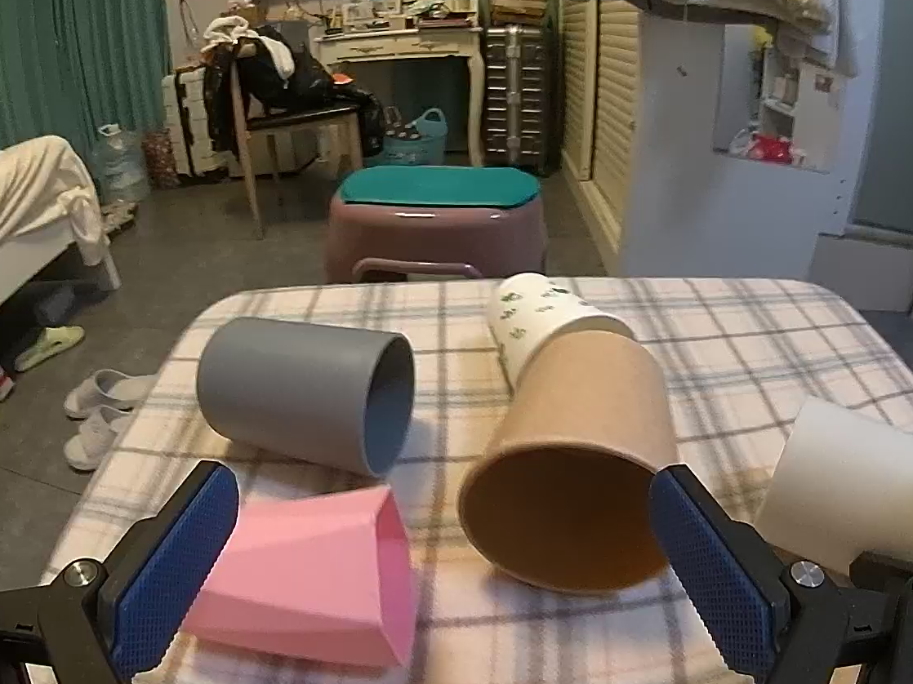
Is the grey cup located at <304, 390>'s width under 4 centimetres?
no
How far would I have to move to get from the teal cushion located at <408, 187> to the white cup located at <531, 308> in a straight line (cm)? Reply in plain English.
~53.2 centimetres
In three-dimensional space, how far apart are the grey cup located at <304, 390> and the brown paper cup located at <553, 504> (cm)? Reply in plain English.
Straight line: 12.3 centimetres.
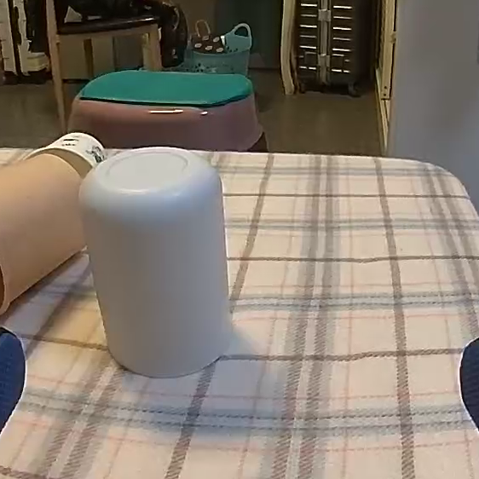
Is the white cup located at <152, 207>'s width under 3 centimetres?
no
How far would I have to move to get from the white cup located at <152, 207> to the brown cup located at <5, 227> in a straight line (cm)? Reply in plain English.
~10.5 centimetres
